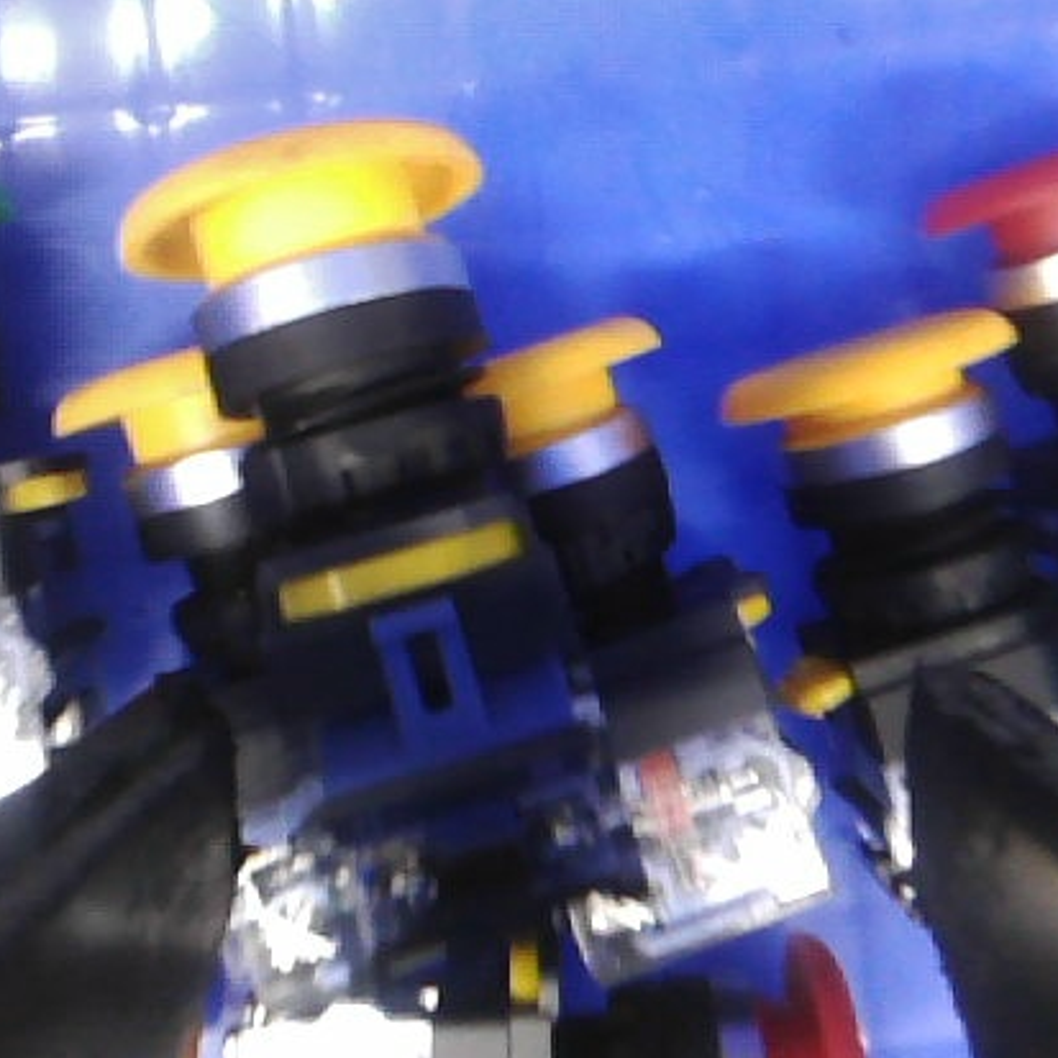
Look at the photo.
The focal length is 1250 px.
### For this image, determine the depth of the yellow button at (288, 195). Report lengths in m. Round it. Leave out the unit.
0.12

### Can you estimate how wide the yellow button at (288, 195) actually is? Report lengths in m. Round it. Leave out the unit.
0.01

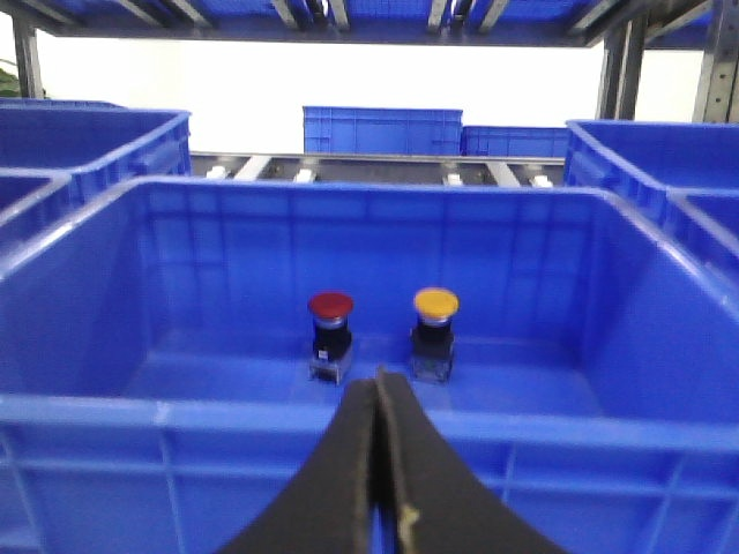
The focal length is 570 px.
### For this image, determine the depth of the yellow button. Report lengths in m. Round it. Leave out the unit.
0.49

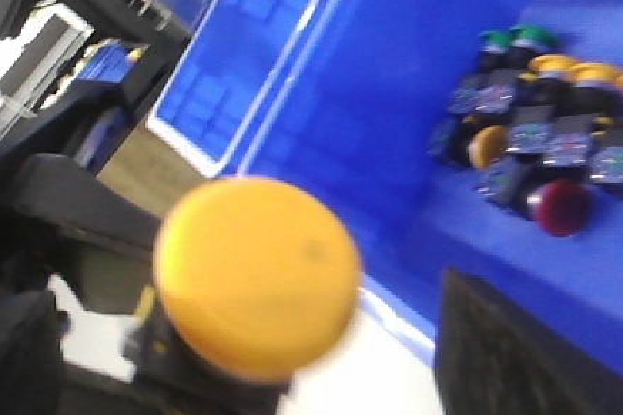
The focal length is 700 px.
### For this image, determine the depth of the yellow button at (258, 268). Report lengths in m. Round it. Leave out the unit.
0.12

